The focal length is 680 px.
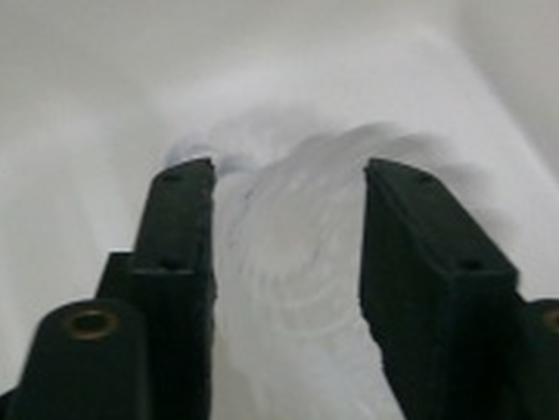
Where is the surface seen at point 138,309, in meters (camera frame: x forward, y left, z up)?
(0.077, 0.016, -0.011)

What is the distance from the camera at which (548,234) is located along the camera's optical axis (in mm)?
267

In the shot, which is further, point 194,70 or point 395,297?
point 194,70

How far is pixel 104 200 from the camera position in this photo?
25.2 cm

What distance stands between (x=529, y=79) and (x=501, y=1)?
0.04 meters

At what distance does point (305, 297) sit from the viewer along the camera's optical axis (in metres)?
0.23

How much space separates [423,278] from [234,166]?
18.2cm

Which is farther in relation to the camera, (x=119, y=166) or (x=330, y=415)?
(x=119, y=166)

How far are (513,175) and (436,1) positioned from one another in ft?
0.27

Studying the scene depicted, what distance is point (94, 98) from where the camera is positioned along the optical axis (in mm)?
260

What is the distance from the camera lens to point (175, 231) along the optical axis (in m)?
0.09

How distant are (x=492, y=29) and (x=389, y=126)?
2.48 inches

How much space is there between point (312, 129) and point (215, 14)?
6.0 cm

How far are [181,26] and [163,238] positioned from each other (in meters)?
0.18

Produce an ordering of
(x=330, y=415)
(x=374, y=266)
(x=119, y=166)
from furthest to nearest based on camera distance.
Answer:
(x=119, y=166) → (x=330, y=415) → (x=374, y=266)

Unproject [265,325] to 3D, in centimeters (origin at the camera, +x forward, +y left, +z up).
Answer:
(23.0, 0.5, -3.8)

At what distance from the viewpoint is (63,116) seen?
10.12 inches

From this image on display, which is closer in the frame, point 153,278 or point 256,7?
point 153,278

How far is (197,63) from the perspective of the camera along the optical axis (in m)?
0.27

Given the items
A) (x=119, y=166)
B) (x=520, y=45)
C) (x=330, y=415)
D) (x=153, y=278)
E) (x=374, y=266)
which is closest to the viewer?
(x=153, y=278)

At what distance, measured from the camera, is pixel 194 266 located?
3.17 inches

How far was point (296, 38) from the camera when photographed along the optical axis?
285mm

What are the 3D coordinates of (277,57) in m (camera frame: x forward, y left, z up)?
(0.286, 0.001, 0.065)
